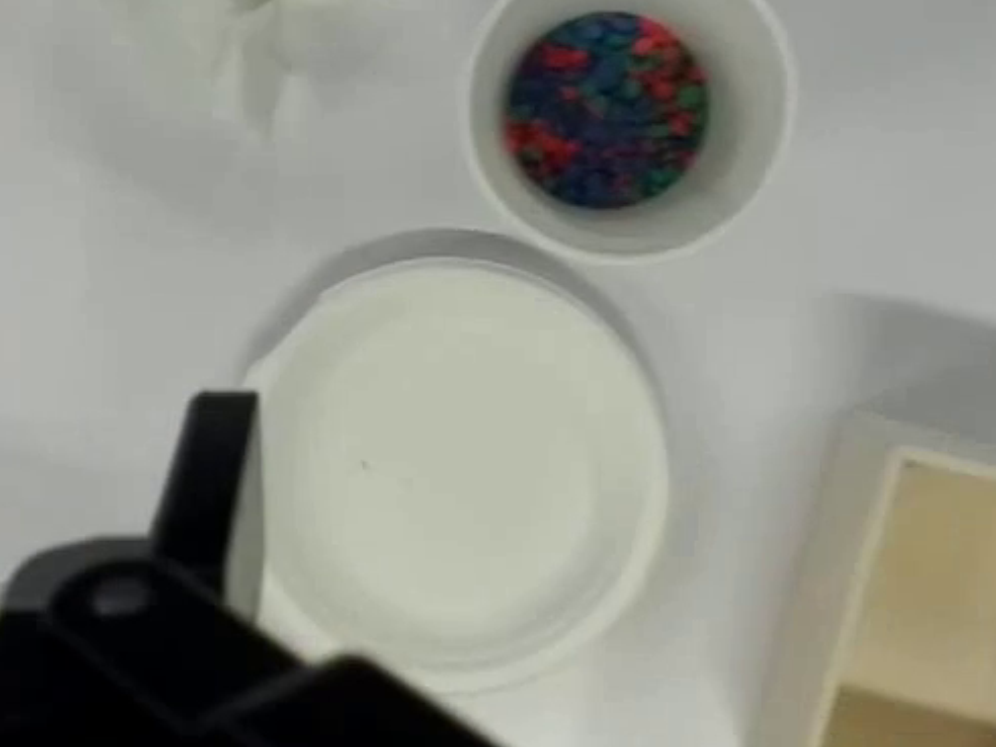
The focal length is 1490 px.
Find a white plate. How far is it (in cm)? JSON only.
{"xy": [462, 428], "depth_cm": 51.4}
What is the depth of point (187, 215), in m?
0.515
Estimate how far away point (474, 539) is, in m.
0.517
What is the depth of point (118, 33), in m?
0.510
